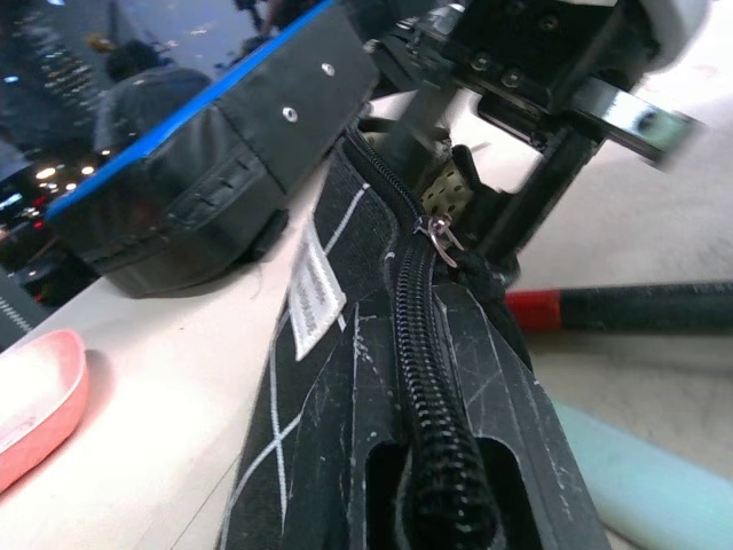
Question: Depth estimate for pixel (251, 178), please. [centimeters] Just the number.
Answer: 36

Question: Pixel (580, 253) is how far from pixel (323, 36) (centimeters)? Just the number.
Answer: 37

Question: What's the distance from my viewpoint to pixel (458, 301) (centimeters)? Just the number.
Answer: 8

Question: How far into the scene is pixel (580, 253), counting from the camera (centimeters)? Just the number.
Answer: 22

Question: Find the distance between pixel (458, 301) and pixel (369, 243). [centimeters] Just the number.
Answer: 4

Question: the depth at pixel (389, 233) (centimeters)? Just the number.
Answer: 11

